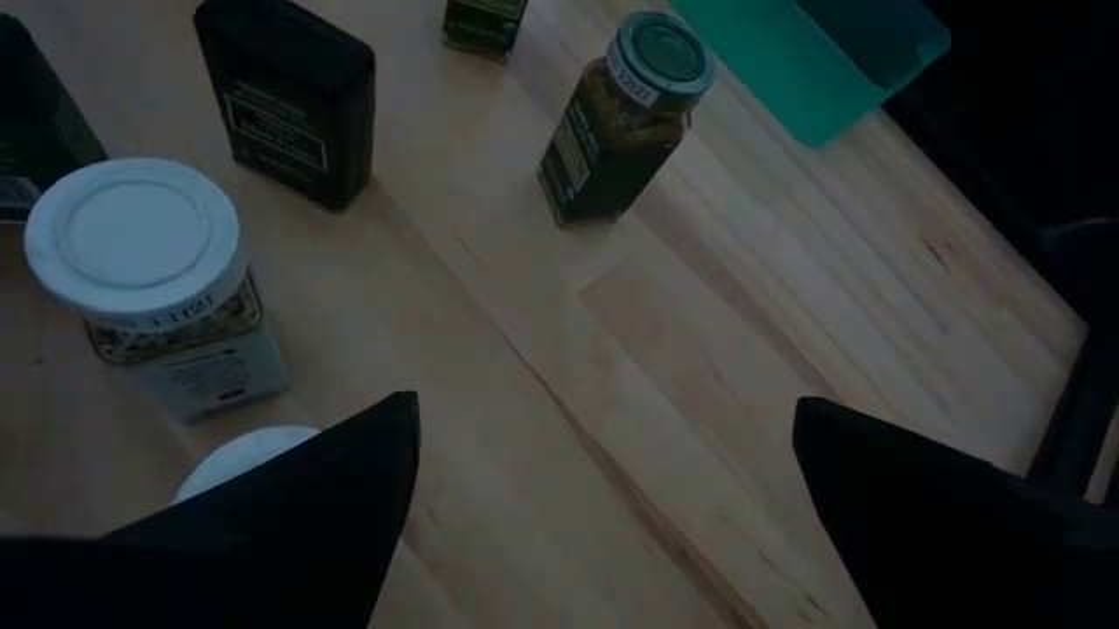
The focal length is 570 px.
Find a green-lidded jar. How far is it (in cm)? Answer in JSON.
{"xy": [642, 86], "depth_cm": 22.6}
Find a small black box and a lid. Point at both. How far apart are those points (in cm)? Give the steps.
Small black box: at (289, 67), depth ~ 20.2 cm
Lid: at (133, 228), depth ~ 14.0 cm
Offset in the image plane ~ 6.8 cm
Depth offset = 20.2 - 14.0 = 6.2 cm
Distance = sqrt(offset in the image plane**2 + depth offset**2) = sqrt(6.8**2 + 6.2**2) = 9.2 cm
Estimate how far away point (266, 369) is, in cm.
20.5
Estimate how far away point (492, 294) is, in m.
0.28
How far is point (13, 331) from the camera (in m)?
0.21
